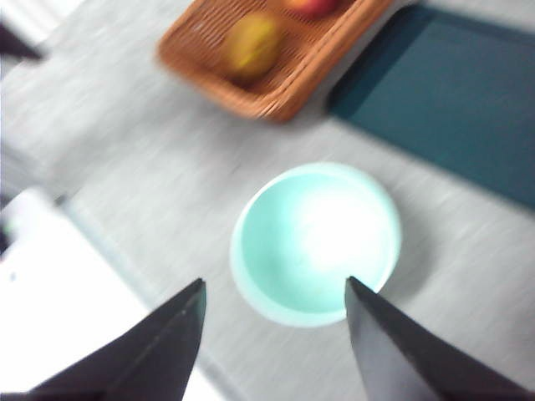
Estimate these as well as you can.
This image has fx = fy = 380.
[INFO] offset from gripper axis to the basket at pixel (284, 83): 0.9 centimeters to the right, 4.7 centimeters up
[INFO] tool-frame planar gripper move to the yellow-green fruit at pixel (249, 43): 2.5 centimeters to the left, 8.1 centimeters up
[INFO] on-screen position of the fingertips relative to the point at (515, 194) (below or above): Below
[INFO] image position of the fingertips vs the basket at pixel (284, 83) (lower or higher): Lower
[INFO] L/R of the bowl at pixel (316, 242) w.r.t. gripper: Right
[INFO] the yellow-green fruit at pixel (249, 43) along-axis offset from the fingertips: 30.6 centimeters
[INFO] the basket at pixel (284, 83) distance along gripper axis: 24.2 centimeters
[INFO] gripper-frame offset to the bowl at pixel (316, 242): 3.6 centimeters to the right, 8.1 centimeters down, 18.7 centimeters forward
